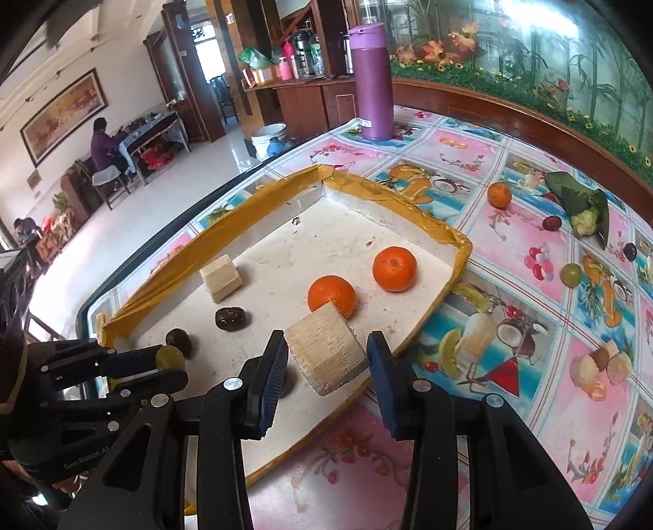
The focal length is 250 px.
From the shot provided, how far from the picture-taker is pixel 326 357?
10.5cm

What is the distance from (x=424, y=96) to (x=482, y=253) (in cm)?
113.5

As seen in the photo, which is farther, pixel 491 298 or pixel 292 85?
pixel 292 85

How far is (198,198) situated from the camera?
6.541 ft

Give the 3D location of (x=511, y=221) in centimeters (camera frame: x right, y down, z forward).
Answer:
(21.7, -5.8, 22.7)

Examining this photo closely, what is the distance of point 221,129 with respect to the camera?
3.102m

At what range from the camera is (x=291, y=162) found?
369 millimetres

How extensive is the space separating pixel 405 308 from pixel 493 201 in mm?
186

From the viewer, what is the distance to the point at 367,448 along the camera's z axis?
129mm

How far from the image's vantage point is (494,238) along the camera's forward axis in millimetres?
216

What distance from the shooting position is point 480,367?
14.7 centimetres

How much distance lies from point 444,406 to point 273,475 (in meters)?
0.130

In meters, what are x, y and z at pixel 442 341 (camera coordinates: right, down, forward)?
(0.087, 0.051, 0.166)

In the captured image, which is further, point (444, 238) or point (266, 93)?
point (266, 93)

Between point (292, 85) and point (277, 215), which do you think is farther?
point (292, 85)

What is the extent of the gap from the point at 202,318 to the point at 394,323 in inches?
6.57

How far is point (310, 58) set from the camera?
3.955 ft

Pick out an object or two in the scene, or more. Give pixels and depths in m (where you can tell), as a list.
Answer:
- red fruit [552,223]
- fruit-patterned tabletop [531,367]: 0.133 m
- purple flask [372,82]: 0.313 m
- dark grape [629,252]
